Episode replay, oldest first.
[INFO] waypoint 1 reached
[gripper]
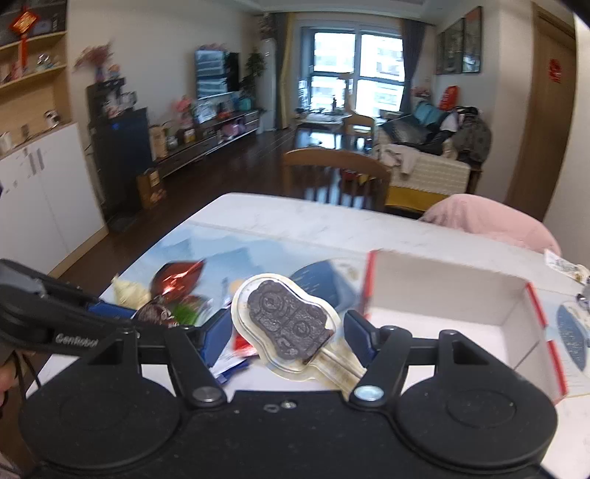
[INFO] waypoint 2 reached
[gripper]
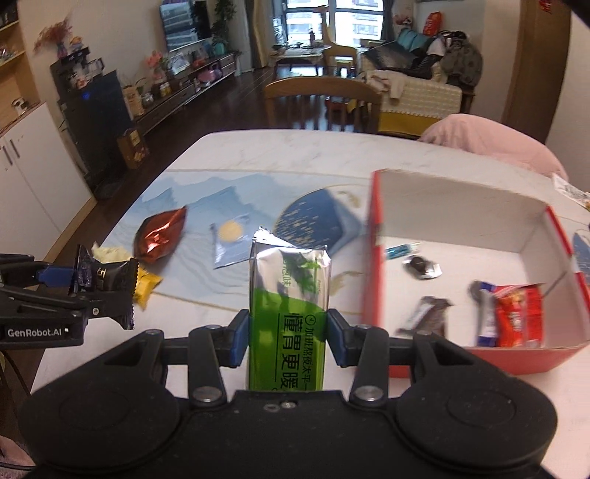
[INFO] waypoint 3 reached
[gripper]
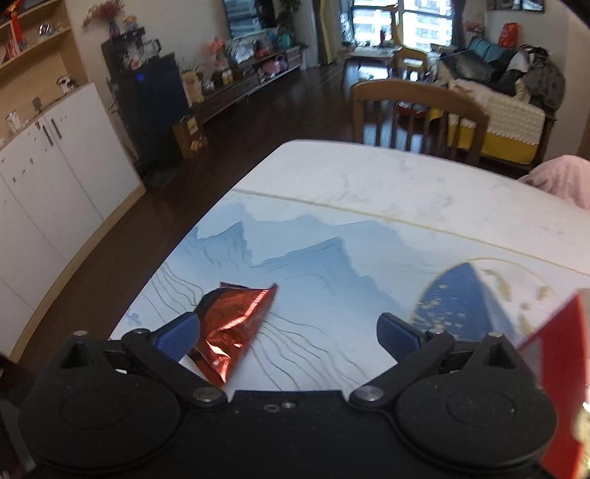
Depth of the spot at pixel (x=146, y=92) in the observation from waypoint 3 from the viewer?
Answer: 1.54 m
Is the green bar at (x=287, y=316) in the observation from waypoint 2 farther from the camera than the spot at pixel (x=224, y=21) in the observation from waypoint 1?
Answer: no
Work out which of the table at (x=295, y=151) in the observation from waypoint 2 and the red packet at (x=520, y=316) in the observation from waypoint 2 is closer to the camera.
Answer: the red packet
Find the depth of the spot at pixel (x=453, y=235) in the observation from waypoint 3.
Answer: 0.31 m
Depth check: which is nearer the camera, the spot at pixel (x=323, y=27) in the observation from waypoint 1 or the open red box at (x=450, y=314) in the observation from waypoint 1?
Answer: the open red box at (x=450, y=314) in the observation from waypoint 1
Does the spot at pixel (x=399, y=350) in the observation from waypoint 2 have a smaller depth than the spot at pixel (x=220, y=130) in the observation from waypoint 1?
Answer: yes
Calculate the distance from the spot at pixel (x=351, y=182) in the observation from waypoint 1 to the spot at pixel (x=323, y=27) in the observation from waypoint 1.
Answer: 3.31 m
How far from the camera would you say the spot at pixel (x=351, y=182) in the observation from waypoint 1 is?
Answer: 2.64 m
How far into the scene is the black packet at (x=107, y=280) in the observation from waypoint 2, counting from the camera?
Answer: 0.17 m
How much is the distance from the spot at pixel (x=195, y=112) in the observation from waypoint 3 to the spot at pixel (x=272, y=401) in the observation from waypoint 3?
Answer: 2.43 m
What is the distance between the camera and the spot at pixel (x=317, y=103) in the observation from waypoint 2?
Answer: 2.55 m
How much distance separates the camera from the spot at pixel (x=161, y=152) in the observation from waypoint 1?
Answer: 2.34 m
